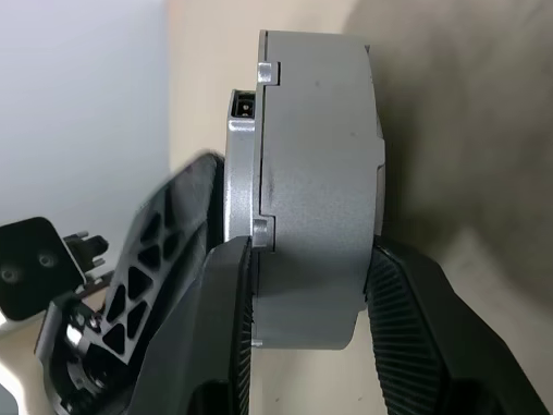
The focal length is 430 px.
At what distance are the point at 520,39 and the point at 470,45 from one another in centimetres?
1.4

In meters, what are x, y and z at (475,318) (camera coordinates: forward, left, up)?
(0.069, -0.031, -0.018)

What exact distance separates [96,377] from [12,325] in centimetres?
4.3

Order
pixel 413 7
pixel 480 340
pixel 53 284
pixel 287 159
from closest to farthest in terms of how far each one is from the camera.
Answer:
1. pixel 480 340
2. pixel 287 159
3. pixel 413 7
4. pixel 53 284

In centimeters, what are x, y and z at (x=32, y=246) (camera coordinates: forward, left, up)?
(17.1, 10.0, -1.6)

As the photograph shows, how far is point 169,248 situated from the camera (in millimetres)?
118

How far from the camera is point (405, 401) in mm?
72

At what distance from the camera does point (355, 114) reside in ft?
0.307

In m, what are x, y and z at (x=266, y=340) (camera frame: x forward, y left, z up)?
(0.108, 0.003, -0.033)

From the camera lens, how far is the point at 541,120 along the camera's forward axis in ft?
0.283

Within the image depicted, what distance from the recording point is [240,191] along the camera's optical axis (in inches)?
3.70

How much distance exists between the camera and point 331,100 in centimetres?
9.5

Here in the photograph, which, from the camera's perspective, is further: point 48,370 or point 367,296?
point 48,370

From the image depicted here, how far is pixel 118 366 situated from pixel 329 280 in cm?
8.0

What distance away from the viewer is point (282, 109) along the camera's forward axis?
0.310 feet

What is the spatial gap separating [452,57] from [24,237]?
167mm

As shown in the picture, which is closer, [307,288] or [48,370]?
[307,288]

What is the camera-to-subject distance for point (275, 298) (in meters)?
0.096

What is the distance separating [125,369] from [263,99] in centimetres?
9.2

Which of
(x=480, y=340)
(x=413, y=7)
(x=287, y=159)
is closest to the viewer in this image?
(x=480, y=340)

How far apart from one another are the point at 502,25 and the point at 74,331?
0.497ft

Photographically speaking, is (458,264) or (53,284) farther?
(53,284)

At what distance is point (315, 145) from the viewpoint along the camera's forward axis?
0.297ft
